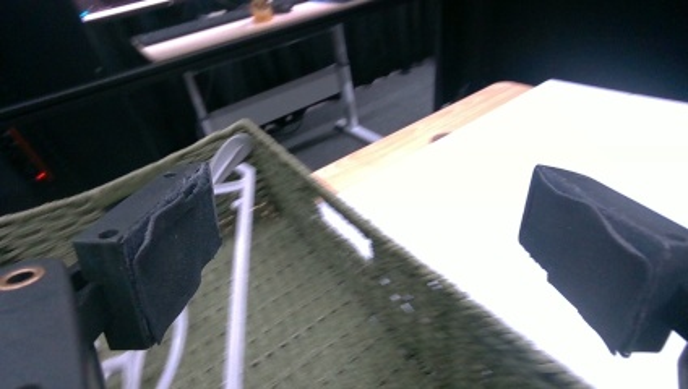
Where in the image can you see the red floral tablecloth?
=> red floral tablecloth not visible
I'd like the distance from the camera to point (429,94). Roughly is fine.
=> approximately 226 centimetres
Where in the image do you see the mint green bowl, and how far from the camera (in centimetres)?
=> no mint green bowl in view
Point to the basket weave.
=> (357,323)
